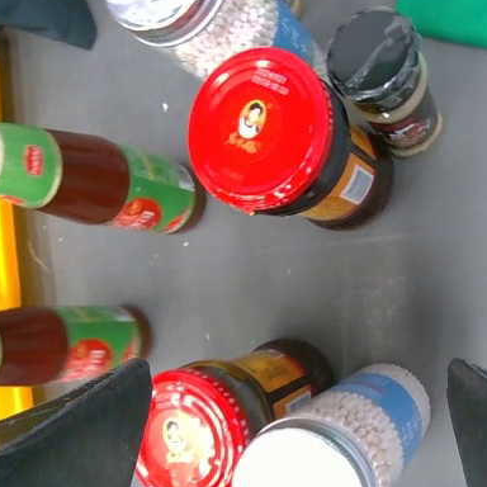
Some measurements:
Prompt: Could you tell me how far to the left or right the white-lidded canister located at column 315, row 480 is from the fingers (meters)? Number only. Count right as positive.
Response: 0.005

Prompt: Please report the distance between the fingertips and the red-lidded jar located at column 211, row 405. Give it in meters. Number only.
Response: 0.083

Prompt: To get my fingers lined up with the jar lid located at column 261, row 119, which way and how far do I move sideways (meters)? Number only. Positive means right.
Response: -0.016

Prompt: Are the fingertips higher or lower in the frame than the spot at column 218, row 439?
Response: higher

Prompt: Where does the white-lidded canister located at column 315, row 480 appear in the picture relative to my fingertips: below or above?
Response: below

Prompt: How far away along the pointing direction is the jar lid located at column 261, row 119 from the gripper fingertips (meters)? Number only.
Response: 0.106

